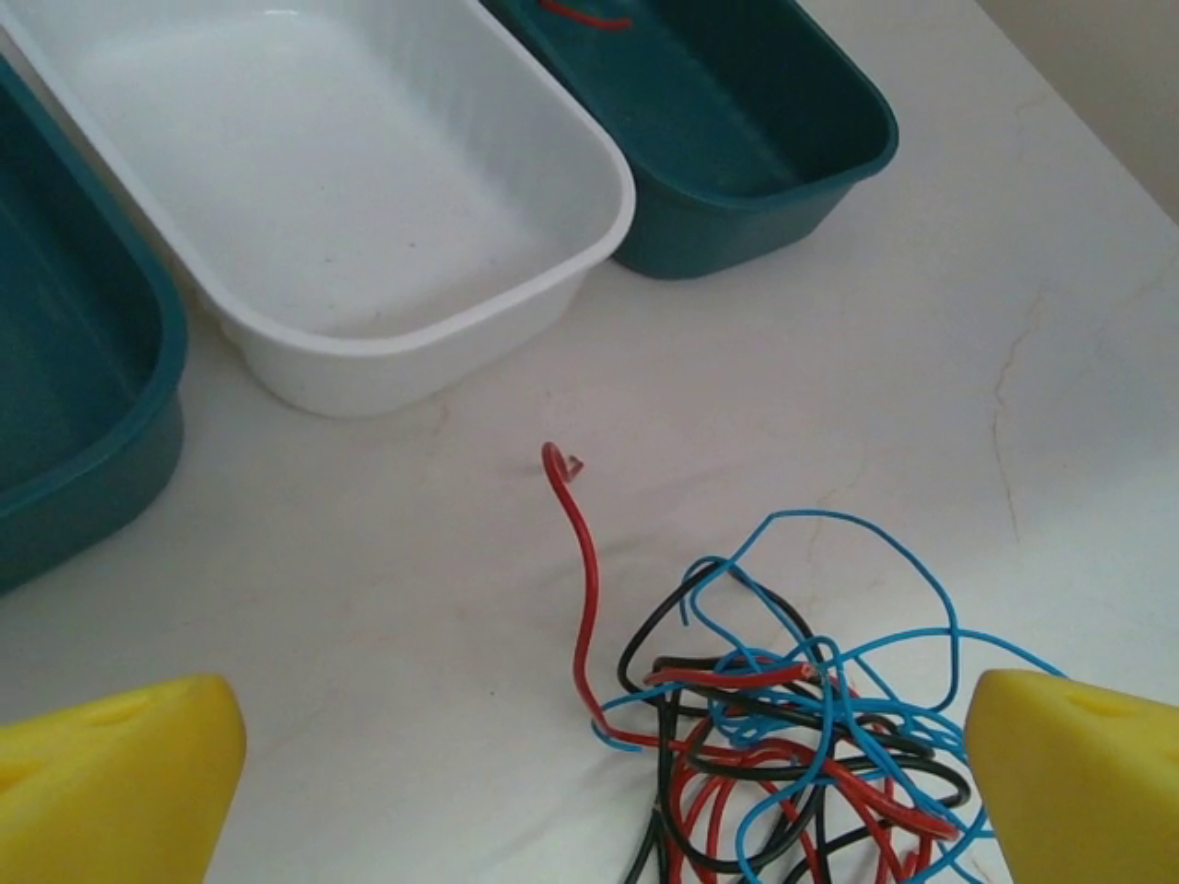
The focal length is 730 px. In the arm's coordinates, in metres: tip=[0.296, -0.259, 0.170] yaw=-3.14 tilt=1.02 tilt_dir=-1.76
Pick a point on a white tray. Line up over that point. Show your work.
White tray: pixel (387, 197)
Spot straight below the gripper: (454, 806)
Error right in the image ≈ -0.053 m
Error up in the image ≈ 0.242 m
Image right, in the arm's axes = (cos(yaw), sin(yaw)) = (cos(-3.14), sin(-3.14)) = (-1.000, -0.002)
Image up, in the arm's axes = (-sin(yaw), cos(yaw)) = (0.002, -1.000)
Move = error right × image right + error up × image up = -0.053 × (-1.000, -0.002) + 0.242 × (0.002, -1.000) = (0.053, -0.242) m
Goal = tip + move = (0.296, -0.259) + (0.053, -0.242) = (0.349, -0.501) m
Distance to move = √(0.053² + (-0.242)²) = 0.248 m
Lined up before the move (within 0.02 m)? 0.248 ≥ 0.02, so no
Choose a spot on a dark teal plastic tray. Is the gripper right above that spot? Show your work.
Dark teal plastic tray: pixel (93, 317)
Spot straight below the gripper: (454, 806)
Error right in the image ≈ -0.143 m
Error up in the image ≈ 0.152 m
Image right, in the arm's axes = (cos(yaw), sin(yaw)) = (cos(-3.14), sin(-3.14)) = (-1.000, -0.002)
Image up, in the arm's axes = (-sin(yaw), cos(yaw)) = (0.002, -1.000)
Move = error right × image right + error up × image up = -0.143 × (-1.000, -0.002) + 0.152 × (0.002, -1.000) = (0.143, -0.152) m
Goal = tip + move = (0.296, -0.259) + (0.143, -0.152) = (0.439, -0.411) m
Distance to move = √(0.143² + (-0.152)²) = 0.209 m
Lined up (within 0.02 m)? 0.209 ≥ 0.02, so no
